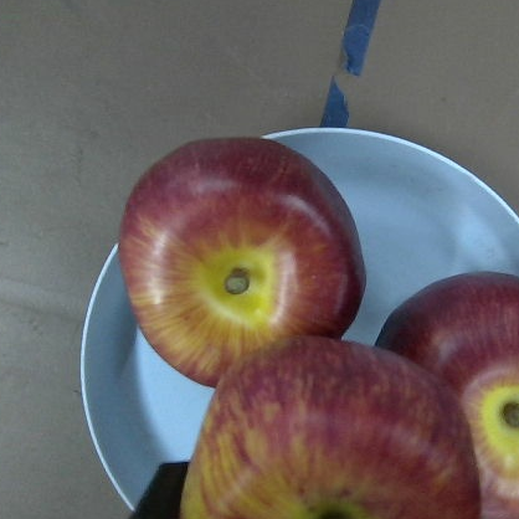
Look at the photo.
- the apple near 240,245 alignment move from the tool axis: left 3.4 cm; up 6.4 cm
